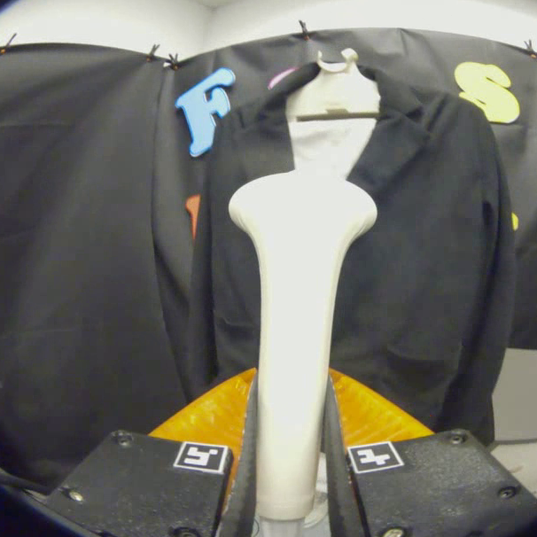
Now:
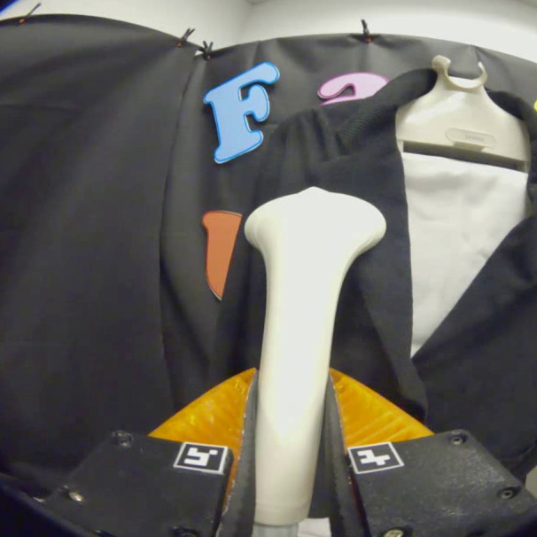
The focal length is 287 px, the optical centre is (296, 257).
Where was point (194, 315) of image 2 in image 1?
[188, 288]
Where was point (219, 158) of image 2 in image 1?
[194, 152]
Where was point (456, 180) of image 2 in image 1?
[325, 133]
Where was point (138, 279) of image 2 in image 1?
[137, 262]
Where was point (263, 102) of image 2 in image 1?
[224, 101]
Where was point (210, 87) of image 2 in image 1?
[179, 93]
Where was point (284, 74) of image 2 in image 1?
[238, 76]
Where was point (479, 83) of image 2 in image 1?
[348, 65]
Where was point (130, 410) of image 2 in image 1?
[140, 388]
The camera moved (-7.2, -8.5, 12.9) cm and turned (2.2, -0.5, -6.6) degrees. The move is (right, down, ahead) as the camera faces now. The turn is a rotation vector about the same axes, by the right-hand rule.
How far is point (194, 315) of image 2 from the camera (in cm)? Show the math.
Match in image 1: (188, 288)
Lens distortion: too large to triangulate
Depth by eye ≈ 79.4 cm
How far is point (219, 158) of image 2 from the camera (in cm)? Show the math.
Match in image 1: (194, 152)
Lens distortion: too large to triangulate
Depth by eye ≈ 76.4 cm
